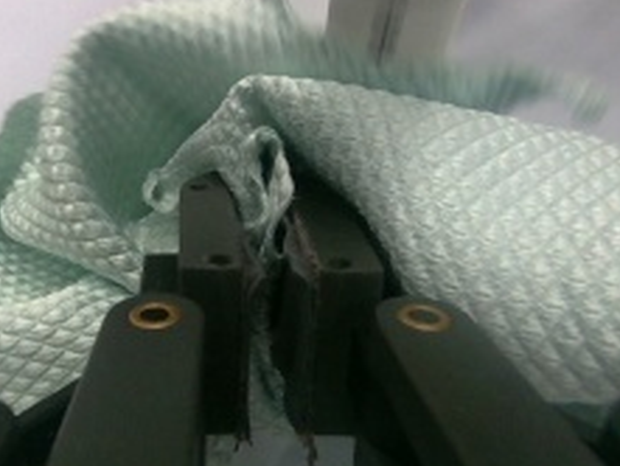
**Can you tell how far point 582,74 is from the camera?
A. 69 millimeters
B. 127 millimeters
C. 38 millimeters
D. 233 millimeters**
D. 233 millimeters

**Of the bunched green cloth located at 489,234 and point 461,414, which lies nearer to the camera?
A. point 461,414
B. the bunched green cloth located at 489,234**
A. point 461,414

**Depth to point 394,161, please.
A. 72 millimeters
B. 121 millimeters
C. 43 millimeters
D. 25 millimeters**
B. 121 millimeters

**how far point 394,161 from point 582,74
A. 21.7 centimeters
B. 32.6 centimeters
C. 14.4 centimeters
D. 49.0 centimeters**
C. 14.4 centimeters

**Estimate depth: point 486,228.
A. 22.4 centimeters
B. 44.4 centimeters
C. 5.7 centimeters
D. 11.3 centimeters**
D. 11.3 centimeters

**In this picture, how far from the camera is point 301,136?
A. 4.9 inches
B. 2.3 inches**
A. 4.9 inches

